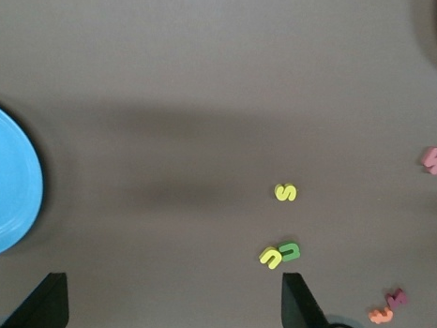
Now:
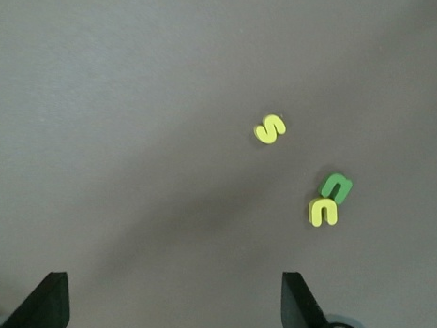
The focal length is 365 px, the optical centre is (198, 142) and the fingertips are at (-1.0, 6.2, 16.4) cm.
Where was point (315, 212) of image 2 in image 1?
[266, 254]
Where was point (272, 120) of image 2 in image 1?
[291, 189]
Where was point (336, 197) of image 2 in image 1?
[285, 256]
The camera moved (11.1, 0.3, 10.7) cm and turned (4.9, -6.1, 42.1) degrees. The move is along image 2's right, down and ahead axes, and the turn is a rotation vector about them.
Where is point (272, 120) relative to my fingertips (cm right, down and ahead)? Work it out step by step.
Same point in image 1: (291, 189)
Lens distortion: small
Corrected for the turn = (291, 189) rotated by (-4.9, 6.1, -42.1) degrees = (350, 128)
Disparity in x = 350 - 272 = 78 px
Pixels from centre = 350 - 198 = 152 px
Depth = (focal length * move right - pixels from centre * move ahead) / disparity = (365 * 11.1 - 152 * 10.7) / 78 = (4051.5 - 1626.4) / 78 = 2425.1 / 78 = 31.1 cm
Right of the camera = (x - centre x) * depth / focal length = (272 - 198) * 31.1 / 365 = 6.3 cm
Down from the camera = (y - centre y) * depth / focal length = (120 - 142) * 31.1 / 365 = -1.9 cm
Offset = (right, down, depth) - fingertips = (6.3, -1.9, 31.1) - (-1.0, 6.2, 16.4) = (7.3, -8.1, 14.7) cm
Would the fingertips close on that exact spot? no
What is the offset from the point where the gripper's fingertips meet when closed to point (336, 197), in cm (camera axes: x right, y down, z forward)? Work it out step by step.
Same point in image 1: (285, 256)
Lens distortion: small
Corrected for the turn = (285, 256) rotated by (-4.9, 6.1, -42.1) degrees = (396, 185)
Disparity in x = 396 - 336 = 60 px
Pixels from centre = 396 - 198 = 198 px
Depth = (focal length * move right - pixels from centre * move ahead) / disparity = (365 * 11.1 - 198 * 10.7) / 60 = (4051.5 - 2118.6) / 60 = 1932.9 / 60 = 32.2 cm
Right of the camera = (x - centre x) * depth / focal length = (336 - 198) * 32.2 / 365 = 12.2 cm
Down from the camera = (y - centre y) * depth / focal length = (197 - 142) * 32.2 / 365 = 4.9 cm
Offset = (right, down, depth) - fingertips = (12.2, 4.9, 32.2) - (-1.0, 6.2, 16.4) = (13.2, -1.3, 15.8) cm
Would the fingertips close on that exact spot? no
